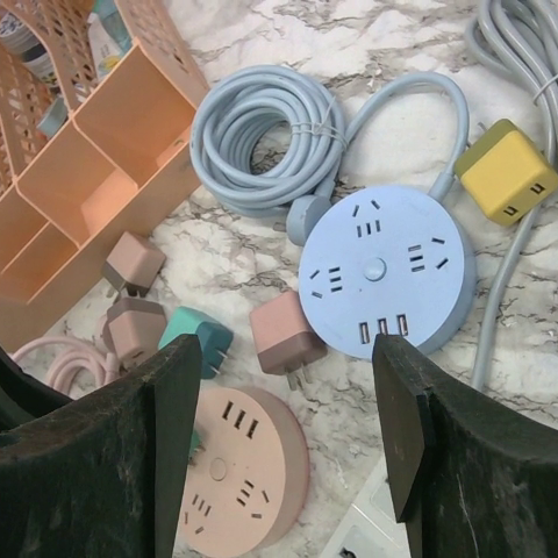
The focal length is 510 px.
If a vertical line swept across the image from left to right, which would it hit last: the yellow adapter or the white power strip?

the yellow adapter

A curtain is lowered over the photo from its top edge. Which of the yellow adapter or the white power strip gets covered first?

the yellow adapter

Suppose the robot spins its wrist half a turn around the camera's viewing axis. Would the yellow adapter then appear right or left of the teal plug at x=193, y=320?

left

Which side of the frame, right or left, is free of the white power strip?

left

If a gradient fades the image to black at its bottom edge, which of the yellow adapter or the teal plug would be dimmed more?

the teal plug

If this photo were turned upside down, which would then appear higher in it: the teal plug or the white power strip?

the white power strip

